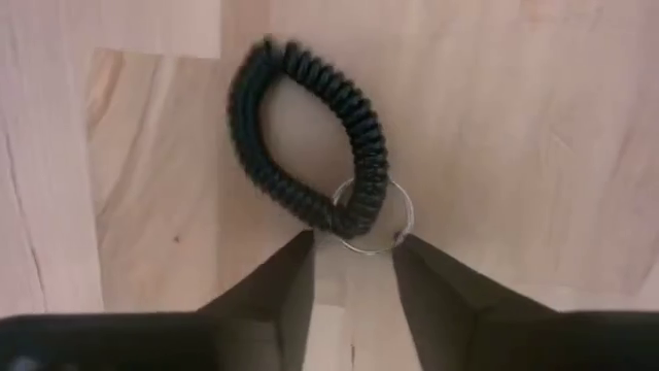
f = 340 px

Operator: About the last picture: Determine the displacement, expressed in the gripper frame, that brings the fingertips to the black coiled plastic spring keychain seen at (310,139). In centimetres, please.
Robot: 1.5 cm to the left, 3.4 cm up and 0.2 cm forward.
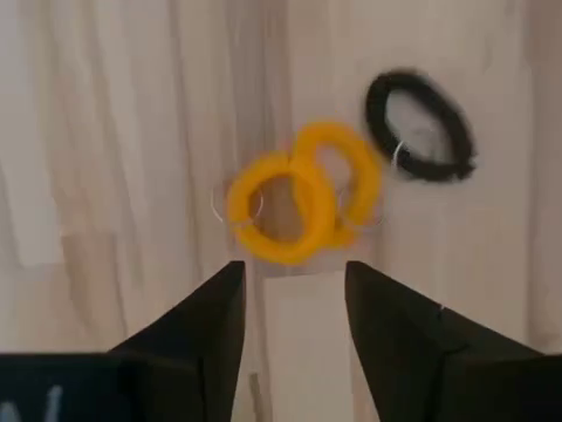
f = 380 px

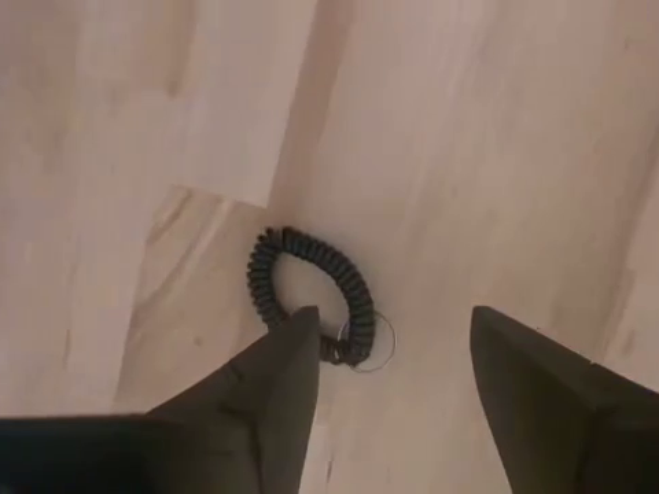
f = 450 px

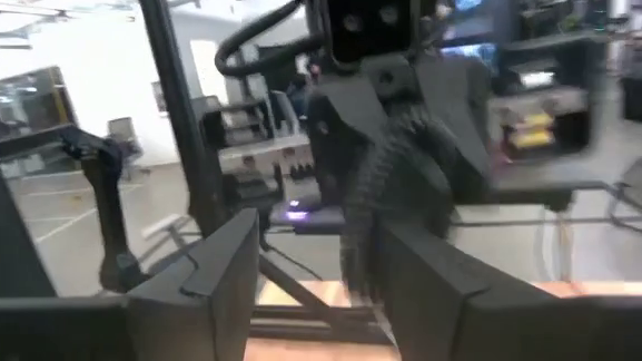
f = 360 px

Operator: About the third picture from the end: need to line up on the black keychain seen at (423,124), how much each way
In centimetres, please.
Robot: 6.6 cm to the right and 3.4 cm up.
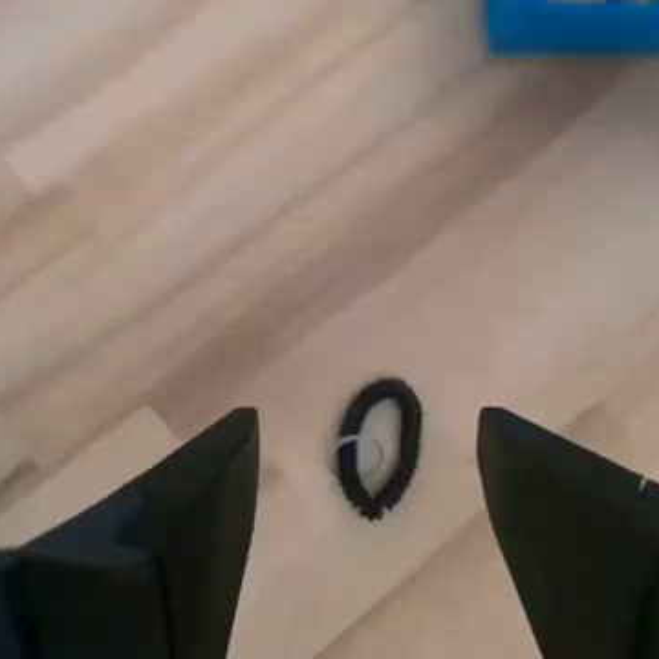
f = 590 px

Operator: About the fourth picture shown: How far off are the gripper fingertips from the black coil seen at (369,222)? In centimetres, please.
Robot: 1.6 cm.
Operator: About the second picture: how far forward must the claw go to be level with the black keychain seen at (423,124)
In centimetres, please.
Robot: 8.7 cm.
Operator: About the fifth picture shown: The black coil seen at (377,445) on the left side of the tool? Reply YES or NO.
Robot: NO.
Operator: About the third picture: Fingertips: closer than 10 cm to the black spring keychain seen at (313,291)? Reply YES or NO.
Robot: YES.
